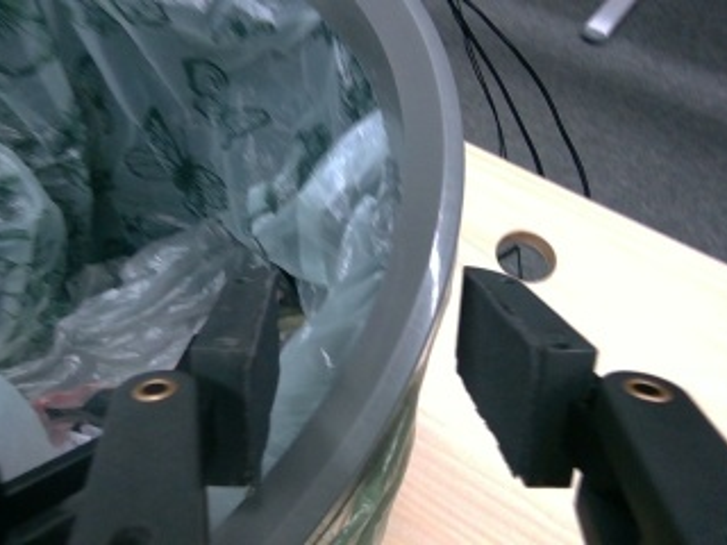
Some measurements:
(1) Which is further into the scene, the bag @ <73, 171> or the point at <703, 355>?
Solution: The point at <703, 355> is further.
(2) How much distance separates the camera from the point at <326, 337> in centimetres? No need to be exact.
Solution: I'd estimate 11 centimetres.
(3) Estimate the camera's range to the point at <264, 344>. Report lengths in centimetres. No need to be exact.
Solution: Roughly 8 centimetres from the viewpoint.
